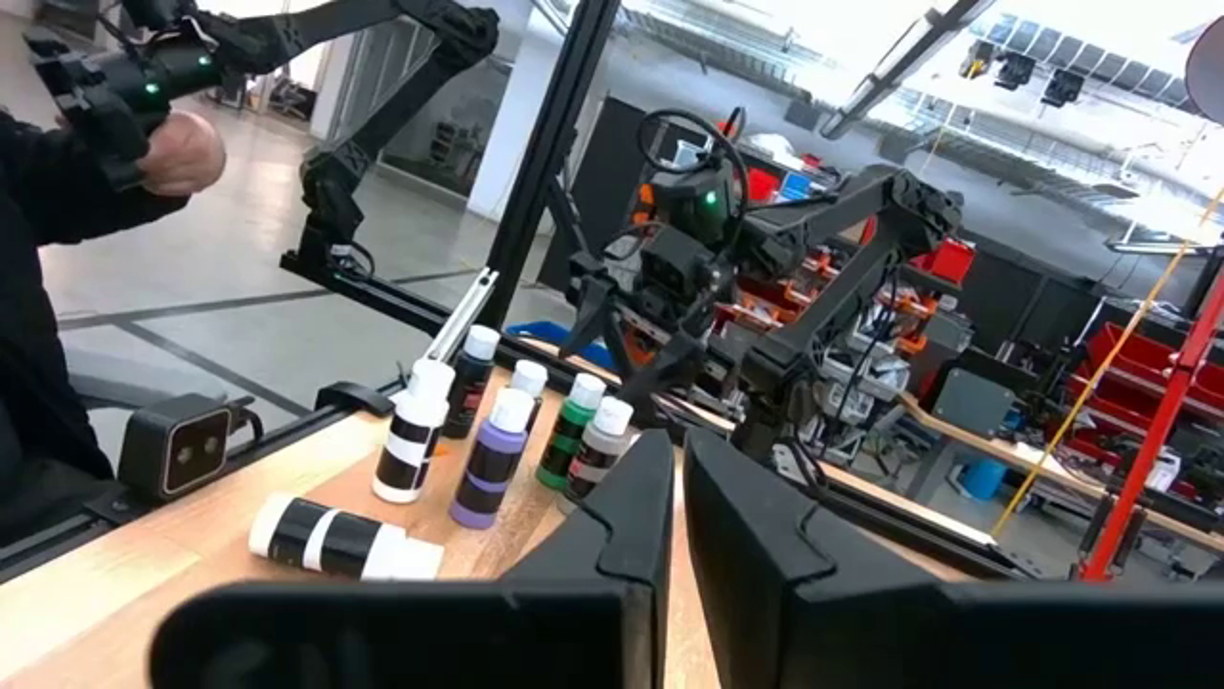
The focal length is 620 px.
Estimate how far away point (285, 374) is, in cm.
223.2
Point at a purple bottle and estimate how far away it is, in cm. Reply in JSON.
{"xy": [500, 446], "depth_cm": 41.9}
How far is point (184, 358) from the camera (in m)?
2.061
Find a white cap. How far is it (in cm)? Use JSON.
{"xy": [482, 335], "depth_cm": 52.9}
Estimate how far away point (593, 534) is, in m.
0.067
